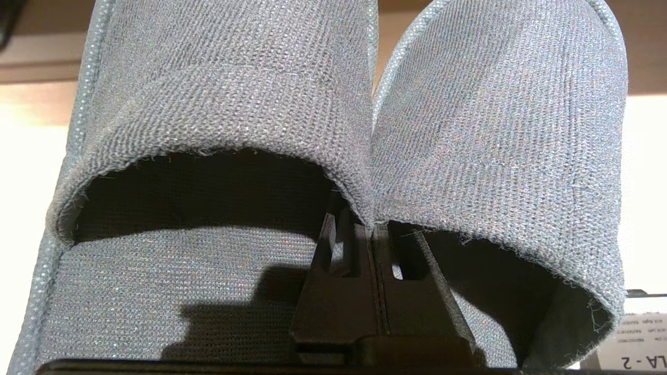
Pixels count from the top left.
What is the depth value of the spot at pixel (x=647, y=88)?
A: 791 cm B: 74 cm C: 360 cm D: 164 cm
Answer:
B
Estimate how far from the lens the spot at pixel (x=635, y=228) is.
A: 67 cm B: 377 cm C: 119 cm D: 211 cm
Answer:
A
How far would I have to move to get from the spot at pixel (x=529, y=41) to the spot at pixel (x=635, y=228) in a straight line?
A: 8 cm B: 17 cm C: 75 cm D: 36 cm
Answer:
C
